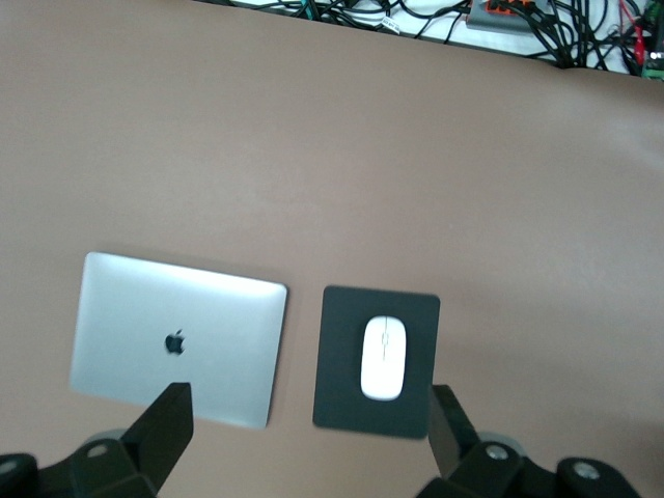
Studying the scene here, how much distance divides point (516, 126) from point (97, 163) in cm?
60.8

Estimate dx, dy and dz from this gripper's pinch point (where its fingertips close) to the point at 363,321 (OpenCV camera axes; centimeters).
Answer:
(5.1, 3.4, 40.7)

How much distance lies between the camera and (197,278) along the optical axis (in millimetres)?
580

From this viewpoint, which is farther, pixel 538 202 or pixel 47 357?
pixel 47 357

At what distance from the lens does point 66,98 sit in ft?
1.957

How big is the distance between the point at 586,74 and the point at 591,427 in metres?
0.488

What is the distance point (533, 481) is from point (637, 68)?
65.3 centimetres

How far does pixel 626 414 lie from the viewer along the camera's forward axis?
55.0 cm

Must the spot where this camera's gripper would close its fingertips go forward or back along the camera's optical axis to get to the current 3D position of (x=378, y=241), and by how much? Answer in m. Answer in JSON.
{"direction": "forward", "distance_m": 0.404}

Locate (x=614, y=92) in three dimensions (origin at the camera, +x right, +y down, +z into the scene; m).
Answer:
(0.380, -0.219, 0.543)

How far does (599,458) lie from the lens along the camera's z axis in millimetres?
553

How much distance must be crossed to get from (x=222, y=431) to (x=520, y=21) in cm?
71.9

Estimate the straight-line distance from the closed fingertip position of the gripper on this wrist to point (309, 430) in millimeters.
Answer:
461

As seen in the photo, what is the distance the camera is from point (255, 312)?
0.573 metres

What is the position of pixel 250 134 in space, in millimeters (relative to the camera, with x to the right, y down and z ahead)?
(-122, -172, 578)

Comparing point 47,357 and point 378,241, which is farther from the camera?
point 47,357

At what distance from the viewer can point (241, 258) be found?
1.911 ft

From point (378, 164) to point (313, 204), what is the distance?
10.7cm

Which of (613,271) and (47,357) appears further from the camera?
(47,357)

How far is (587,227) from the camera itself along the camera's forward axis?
548 millimetres

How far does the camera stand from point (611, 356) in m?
0.549

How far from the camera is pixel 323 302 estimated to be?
576 millimetres

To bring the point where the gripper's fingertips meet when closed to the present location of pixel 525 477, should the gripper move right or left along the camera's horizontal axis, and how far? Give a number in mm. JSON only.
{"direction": "right", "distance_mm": 58}

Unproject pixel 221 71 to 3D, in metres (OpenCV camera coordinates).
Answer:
(-0.165, -0.264, 0.579)

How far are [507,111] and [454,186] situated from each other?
0.126m
